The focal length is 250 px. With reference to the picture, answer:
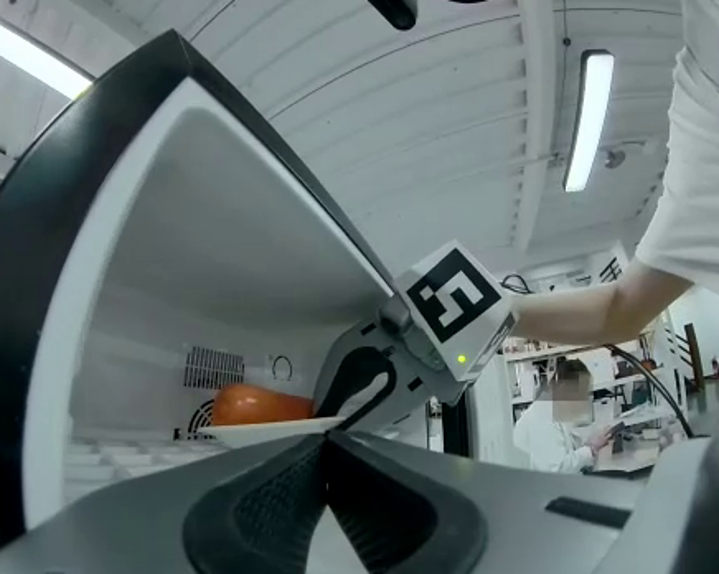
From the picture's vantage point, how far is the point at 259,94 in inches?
52.63

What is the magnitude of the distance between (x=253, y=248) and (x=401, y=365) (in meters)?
0.149

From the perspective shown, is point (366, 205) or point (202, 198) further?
point (366, 205)

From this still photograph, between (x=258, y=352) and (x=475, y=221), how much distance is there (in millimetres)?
2902

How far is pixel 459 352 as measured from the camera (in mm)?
167

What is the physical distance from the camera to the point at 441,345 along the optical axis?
0.571 ft

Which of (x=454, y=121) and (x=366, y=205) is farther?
(x=366, y=205)

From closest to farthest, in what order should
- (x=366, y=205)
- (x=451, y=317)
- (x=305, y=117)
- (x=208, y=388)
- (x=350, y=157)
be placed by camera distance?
(x=451, y=317), (x=208, y=388), (x=305, y=117), (x=350, y=157), (x=366, y=205)

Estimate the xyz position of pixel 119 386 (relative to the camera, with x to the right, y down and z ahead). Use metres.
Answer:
(-0.214, 0.087, 0.151)

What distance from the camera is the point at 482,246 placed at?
3.144 m

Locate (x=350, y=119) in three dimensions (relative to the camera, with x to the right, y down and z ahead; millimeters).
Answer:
(-34, -1170, 1597)

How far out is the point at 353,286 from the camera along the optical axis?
0.762ft

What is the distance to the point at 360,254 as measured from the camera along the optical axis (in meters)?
0.200

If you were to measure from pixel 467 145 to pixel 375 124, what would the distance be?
2.491 feet

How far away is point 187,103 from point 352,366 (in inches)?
8.74

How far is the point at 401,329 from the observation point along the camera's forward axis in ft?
0.653

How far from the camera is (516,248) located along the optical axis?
3038 mm

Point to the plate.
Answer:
(263, 432)
